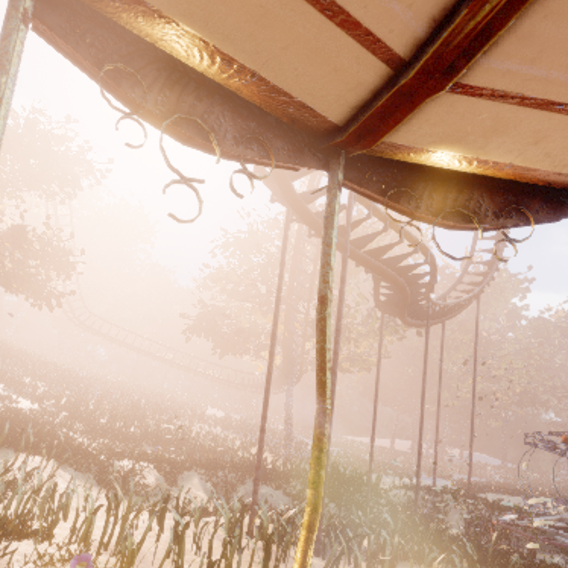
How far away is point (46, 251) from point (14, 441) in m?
13.9

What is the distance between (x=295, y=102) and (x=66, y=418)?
1034 inches

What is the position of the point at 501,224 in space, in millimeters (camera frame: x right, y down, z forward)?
(1587, -403, 3696)

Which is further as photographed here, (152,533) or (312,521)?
(152,533)

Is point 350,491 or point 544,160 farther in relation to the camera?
point 350,491

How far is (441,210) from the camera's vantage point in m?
3.66

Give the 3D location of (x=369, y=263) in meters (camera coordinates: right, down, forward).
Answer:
(2.65, -0.51, 15.47)

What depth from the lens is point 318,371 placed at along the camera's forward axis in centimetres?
295

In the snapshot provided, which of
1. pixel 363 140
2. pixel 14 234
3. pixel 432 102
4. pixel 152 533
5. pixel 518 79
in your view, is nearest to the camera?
pixel 518 79

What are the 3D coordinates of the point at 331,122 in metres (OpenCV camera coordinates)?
(0.29, -0.95, 3.15)

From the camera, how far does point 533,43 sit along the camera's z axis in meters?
2.43

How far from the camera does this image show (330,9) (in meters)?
2.36

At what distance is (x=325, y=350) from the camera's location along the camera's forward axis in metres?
2.98

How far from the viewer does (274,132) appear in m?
3.40

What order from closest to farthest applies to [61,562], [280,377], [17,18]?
[17,18], [61,562], [280,377]

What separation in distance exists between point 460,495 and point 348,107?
93.2 ft

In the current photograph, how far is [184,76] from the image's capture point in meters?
3.05

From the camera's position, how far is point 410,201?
3.65m

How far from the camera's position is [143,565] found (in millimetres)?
7788

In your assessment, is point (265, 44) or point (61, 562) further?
point (61, 562)

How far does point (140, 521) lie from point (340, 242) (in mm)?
9188

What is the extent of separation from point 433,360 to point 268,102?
73.9 meters

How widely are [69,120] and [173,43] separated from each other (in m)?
28.2
